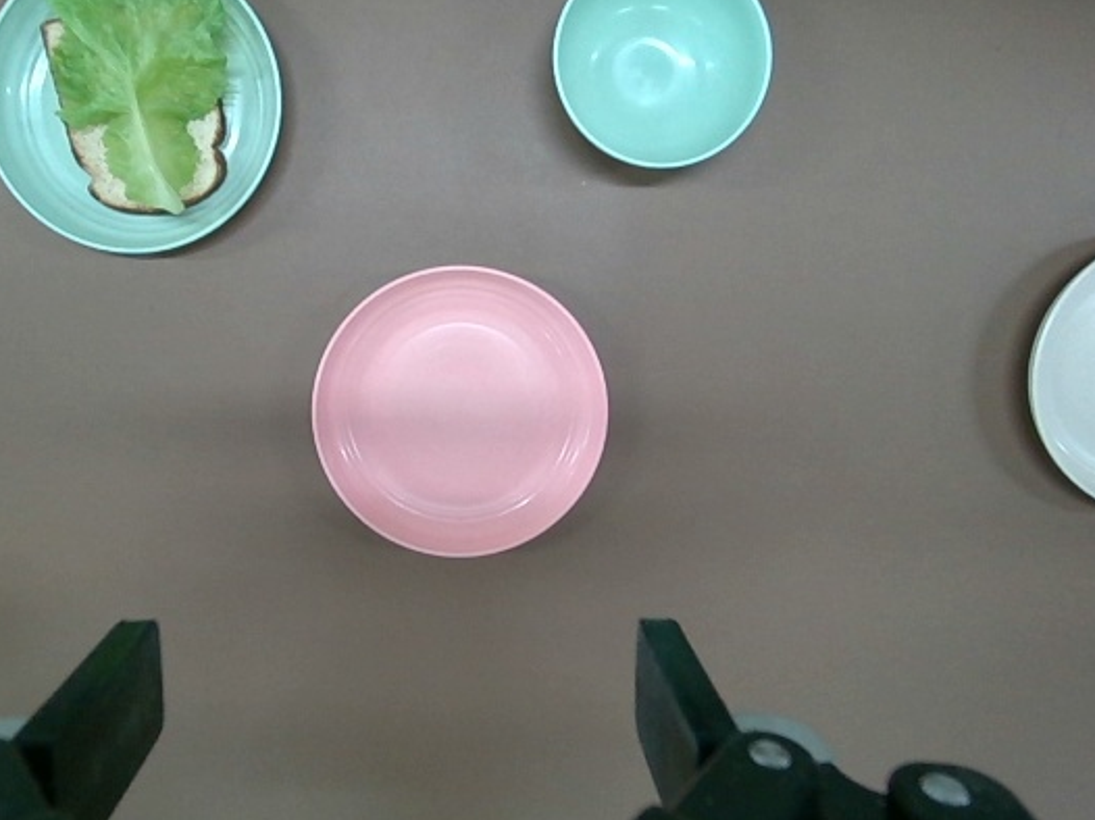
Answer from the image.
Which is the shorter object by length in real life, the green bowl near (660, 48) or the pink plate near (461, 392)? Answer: the green bowl
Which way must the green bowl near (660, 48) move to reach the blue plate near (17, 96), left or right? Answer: left
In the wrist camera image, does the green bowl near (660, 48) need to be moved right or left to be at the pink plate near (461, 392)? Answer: left
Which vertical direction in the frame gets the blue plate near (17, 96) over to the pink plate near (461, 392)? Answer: down
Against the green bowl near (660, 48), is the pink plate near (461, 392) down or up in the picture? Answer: down
